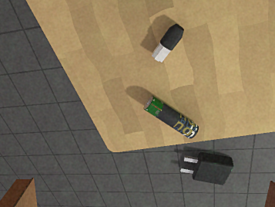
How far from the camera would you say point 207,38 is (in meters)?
0.240

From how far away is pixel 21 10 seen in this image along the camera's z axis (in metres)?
0.248

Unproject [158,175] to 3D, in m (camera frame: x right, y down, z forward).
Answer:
(0.030, 0.105, 0.367)

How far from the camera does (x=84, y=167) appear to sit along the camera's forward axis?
37.9cm

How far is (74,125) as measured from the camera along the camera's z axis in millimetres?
330

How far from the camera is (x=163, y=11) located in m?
0.231

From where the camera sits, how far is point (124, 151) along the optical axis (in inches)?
13.55

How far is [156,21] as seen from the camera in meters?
0.237

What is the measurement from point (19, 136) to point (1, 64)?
0.378ft

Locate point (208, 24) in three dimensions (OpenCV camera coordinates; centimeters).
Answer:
(6.2, -6.9, 23.2)

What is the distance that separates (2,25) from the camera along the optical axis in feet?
0.853

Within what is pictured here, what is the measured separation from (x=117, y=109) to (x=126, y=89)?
0.102 feet

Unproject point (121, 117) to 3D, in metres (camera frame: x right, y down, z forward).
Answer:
(-0.019, 0.018, 0.310)

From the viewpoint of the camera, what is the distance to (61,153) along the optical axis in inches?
14.46
